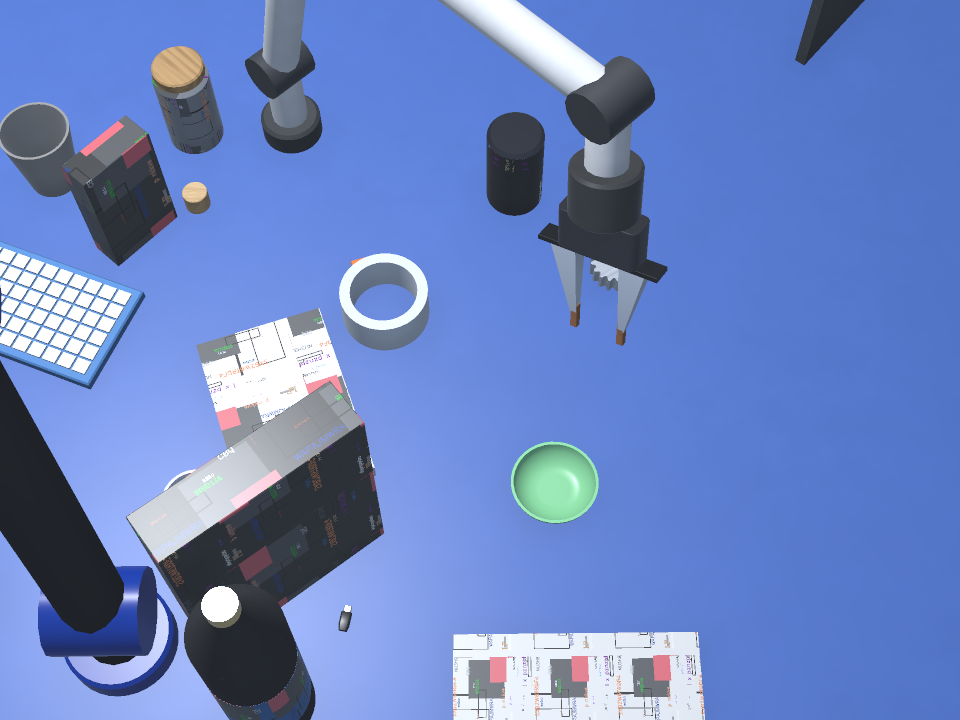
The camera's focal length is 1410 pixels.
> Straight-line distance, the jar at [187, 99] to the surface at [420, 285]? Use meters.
0.35
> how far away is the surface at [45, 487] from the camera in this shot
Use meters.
1.09
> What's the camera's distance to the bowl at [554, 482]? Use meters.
1.52
